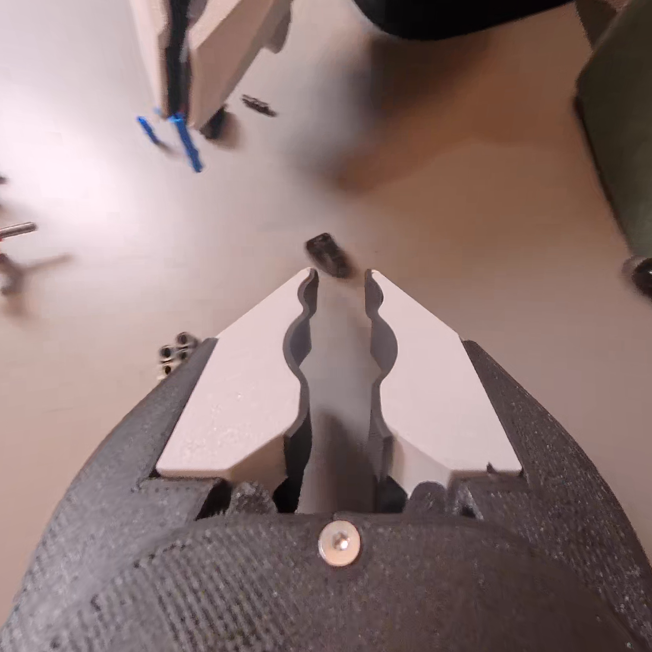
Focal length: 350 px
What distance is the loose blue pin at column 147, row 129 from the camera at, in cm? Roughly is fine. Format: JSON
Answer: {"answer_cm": 19}
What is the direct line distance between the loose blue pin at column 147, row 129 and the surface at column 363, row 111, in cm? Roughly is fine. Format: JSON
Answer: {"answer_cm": 12}
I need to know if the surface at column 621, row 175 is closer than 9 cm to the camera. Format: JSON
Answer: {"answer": false}
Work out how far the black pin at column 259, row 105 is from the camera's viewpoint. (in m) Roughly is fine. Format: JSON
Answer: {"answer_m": 0.20}
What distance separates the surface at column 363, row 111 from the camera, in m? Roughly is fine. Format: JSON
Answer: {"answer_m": 0.20}
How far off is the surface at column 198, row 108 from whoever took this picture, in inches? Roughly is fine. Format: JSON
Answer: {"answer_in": 5}
